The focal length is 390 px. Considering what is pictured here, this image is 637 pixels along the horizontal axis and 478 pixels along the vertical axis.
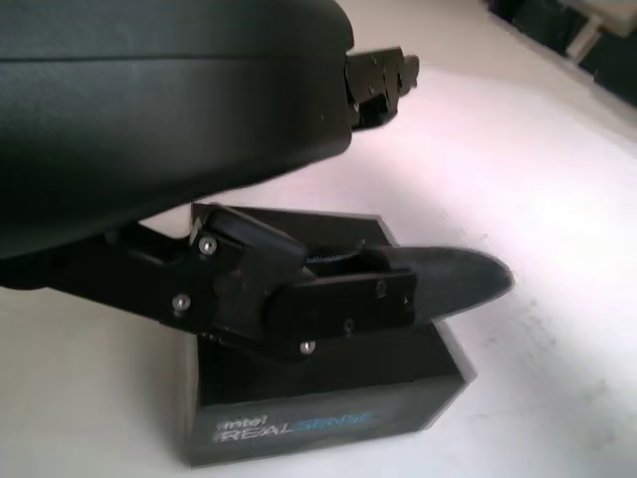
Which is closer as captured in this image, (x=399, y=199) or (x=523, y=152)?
(x=399, y=199)

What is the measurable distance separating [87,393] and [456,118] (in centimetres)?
32.1

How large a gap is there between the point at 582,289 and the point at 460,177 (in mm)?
105

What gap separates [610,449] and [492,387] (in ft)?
0.20

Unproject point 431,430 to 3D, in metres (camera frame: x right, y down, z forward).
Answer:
(0.045, 0.078, 0.154)

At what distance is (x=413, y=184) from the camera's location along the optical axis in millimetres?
256

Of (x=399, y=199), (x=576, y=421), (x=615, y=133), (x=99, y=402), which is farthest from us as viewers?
(x=615, y=133)

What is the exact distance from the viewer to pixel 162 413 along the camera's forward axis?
13.0cm

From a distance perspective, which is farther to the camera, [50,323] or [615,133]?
[615,133]

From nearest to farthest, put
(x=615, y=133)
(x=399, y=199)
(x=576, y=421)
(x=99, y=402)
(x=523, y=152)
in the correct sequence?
(x=99, y=402) → (x=576, y=421) → (x=399, y=199) → (x=523, y=152) → (x=615, y=133)

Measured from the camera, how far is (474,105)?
361 millimetres

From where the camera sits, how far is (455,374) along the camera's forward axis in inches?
4.99

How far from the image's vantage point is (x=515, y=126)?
1.181ft

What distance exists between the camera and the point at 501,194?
281 millimetres

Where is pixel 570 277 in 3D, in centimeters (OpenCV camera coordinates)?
(16.2, 2.7, 24.7)

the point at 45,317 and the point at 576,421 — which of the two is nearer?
the point at 45,317

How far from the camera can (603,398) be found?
0.19 metres

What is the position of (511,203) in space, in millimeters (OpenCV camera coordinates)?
(139, -22, 279)

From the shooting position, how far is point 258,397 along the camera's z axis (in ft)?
0.34

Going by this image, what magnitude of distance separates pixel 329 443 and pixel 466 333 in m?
0.09

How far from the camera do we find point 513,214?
0.27m

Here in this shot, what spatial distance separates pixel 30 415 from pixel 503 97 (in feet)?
1.44

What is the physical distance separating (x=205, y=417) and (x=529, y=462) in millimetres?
136
